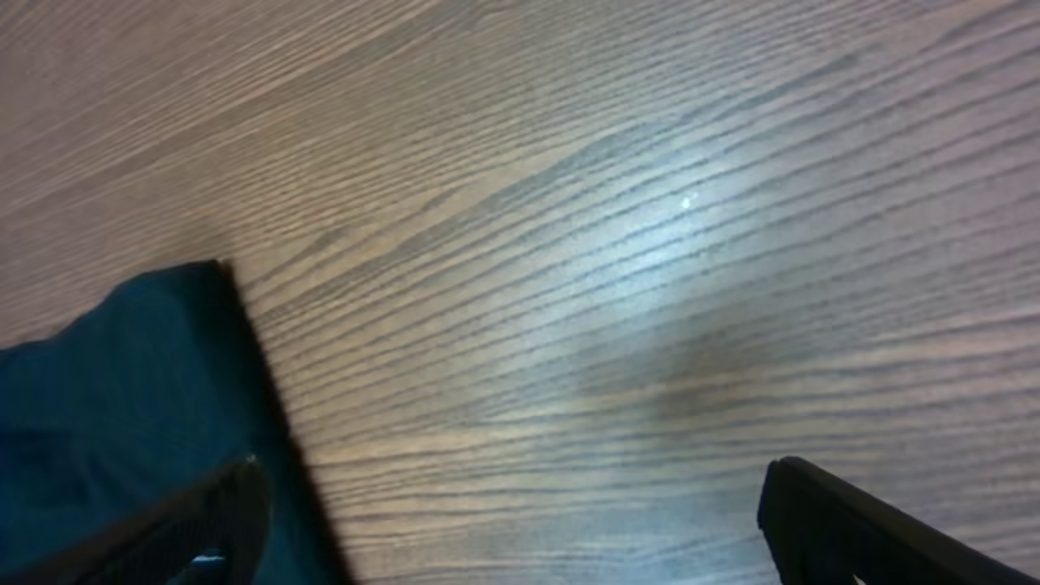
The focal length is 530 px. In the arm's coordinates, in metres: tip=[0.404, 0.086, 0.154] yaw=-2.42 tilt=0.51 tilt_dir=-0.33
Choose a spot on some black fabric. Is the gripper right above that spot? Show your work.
Black fabric: pixel (138, 405)
Going straight down, the gripper lands at: (607, 365)
Gap right in the image: about -0.286 m
Gap up in the image: about -0.036 m
Image right, in the arm's axes = (cos(yaw), sin(yaw)) = (cos(-2.42), sin(-2.42)) = (-0.751, -0.661)
Image up, in the arm's axes = (-sin(yaw), cos(yaw)) = (0.661, -0.751)
Move = gap right * image right + gap up * image up = -0.286 * (-0.751, -0.661) + (-0.036) * (0.661, -0.751) = (0.191, 0.216) m
New position = tip + move = (0.404, 0.086) + (0.191, 0.216) = (0.595, 0.302) m
Distance to move = sqrt(0.191^2 + 0.216^2) = 0.288 m
Lined up (within 0.02 m)? 0.288 >= 0.02, so no
